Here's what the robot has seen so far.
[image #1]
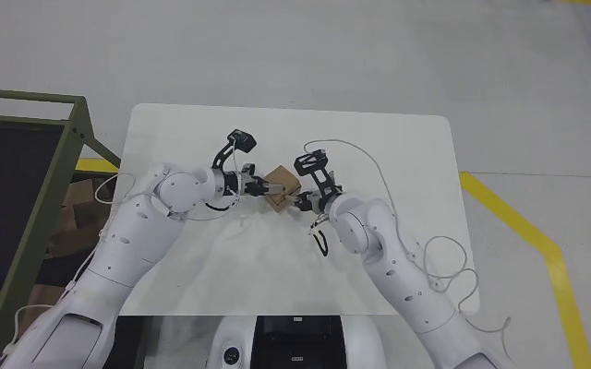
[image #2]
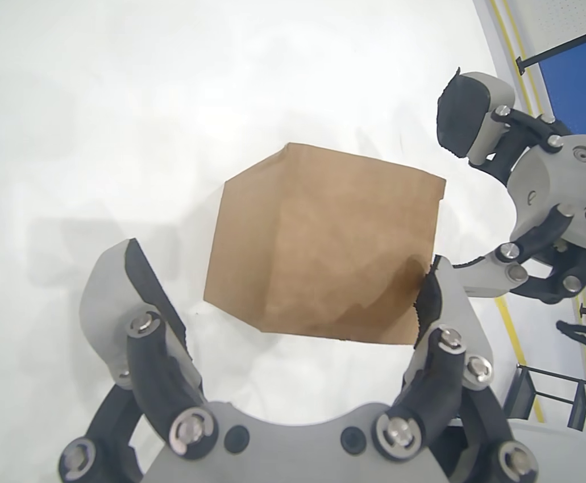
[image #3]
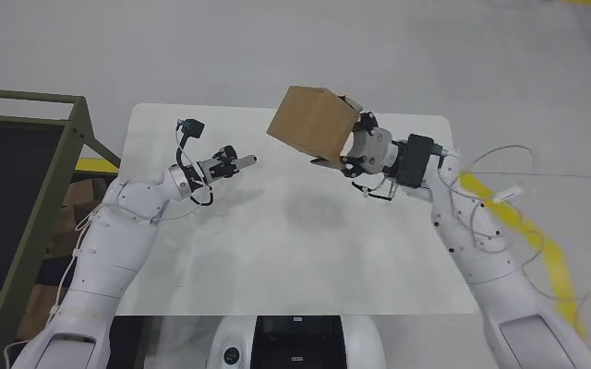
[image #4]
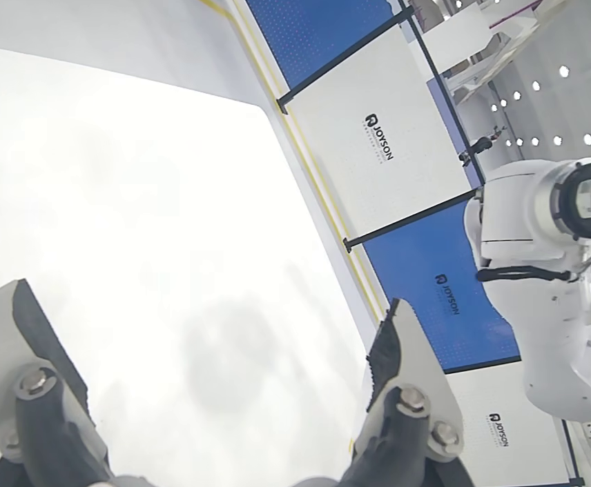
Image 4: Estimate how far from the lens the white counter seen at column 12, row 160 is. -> 0.192 m
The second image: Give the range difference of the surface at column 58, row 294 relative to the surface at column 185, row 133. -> -0.036 m
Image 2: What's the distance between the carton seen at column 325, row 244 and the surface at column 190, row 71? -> 0.143 m
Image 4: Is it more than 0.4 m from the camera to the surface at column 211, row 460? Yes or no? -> No
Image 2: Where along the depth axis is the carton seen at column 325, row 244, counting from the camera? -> 0.107 m
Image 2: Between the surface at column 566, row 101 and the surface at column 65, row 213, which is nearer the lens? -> The surface at column 65, row 213
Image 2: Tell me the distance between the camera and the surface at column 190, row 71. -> 0.167 m
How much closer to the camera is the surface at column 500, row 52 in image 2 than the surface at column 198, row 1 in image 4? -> 0.407 m
